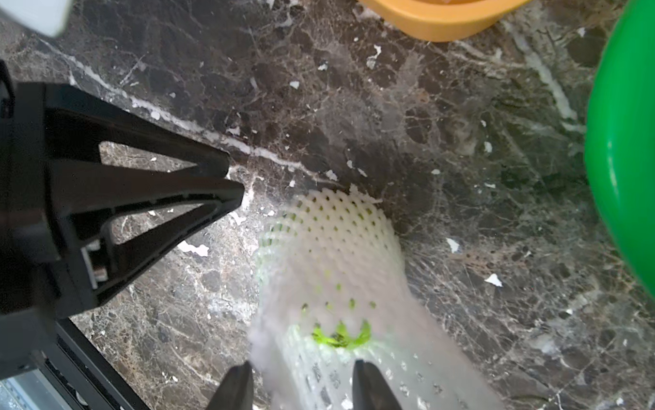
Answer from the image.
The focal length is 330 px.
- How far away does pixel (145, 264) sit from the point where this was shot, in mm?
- Roughly 146 mm from the viewpoint.
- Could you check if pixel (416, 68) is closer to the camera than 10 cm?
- no
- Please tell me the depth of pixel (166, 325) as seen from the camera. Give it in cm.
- 25.4 cm from the camera.
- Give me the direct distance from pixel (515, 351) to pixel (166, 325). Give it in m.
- 0.243 m or so.
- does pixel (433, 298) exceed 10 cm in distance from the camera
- yes
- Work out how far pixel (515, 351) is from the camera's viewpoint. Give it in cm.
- Looks like 19.8 cm.
